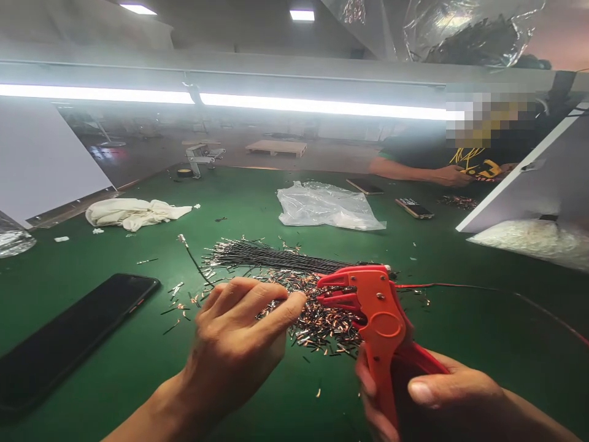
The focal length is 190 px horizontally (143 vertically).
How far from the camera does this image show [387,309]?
163mm

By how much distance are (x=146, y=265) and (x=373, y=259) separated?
419mm

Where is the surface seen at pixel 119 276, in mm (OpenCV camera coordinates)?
(-272, 114, 313)

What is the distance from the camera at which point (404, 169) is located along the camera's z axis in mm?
777

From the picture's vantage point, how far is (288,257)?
36.3 cm

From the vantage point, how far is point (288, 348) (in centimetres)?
23.9

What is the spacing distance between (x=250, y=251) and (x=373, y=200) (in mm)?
446

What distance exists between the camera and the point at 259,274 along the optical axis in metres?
0.339

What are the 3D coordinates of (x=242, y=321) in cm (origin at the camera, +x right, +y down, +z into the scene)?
(-3.5, 9.2, 13.6)

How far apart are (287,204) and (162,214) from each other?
29.2 cm

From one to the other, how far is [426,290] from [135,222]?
600mm

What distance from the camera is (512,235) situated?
0.392m

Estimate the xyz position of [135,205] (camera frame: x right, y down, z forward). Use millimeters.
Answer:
(-353, -48, 443)

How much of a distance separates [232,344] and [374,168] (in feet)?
3.035

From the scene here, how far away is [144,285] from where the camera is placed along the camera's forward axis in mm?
300

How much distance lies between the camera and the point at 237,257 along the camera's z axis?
36.7 centimetres

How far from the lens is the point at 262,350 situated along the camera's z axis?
126mm

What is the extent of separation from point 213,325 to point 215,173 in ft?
2.562
